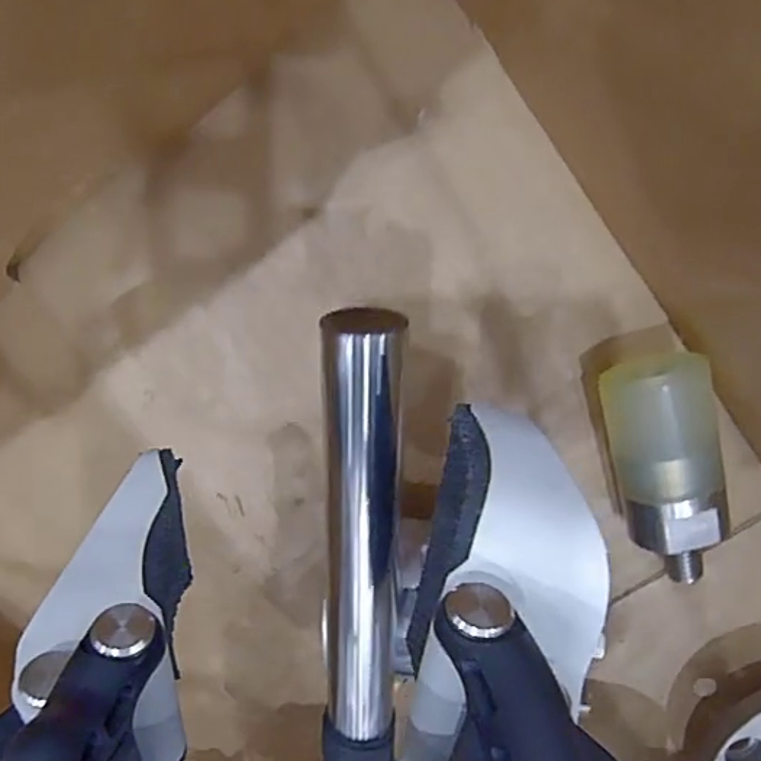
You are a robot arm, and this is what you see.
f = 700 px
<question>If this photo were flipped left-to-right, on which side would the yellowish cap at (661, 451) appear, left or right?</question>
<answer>left</answer>
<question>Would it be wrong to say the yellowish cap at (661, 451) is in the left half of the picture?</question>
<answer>yes</answer>
